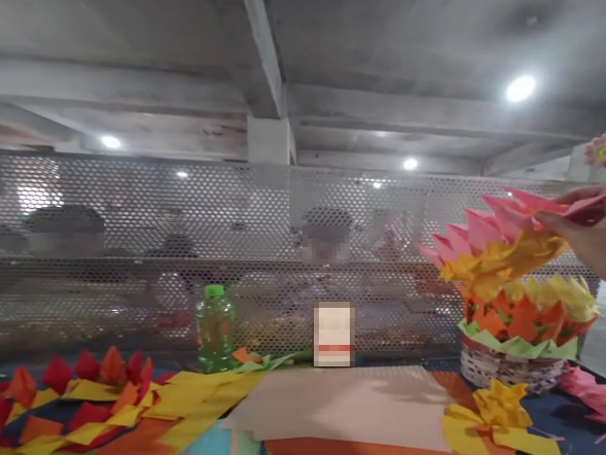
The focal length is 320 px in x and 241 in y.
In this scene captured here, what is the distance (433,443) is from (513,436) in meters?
0.116

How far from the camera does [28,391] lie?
0.476 meters

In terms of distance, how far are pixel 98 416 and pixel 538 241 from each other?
0.593 meters

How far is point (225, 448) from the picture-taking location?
342 millimetres

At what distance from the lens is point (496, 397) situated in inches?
15.05

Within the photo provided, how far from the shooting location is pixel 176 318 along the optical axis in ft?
2.582

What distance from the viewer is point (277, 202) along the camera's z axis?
187.79 inches

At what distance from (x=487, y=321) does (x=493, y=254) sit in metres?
0.191

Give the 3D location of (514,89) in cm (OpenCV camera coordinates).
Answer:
(247.7, -209.2, 387.1)

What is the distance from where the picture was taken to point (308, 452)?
31.8 centimetres

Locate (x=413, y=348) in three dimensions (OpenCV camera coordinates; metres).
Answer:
(0.247, 0.356, 0.643)

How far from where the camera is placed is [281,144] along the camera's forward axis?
4.519 metres

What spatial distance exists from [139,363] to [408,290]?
3.955 feet

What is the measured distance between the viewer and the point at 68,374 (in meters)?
0.511

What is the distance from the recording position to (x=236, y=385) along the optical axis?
0.503 m

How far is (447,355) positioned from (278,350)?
1.197ft

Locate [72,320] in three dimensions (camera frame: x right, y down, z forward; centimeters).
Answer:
(-55.2, 30.7, 84.0)
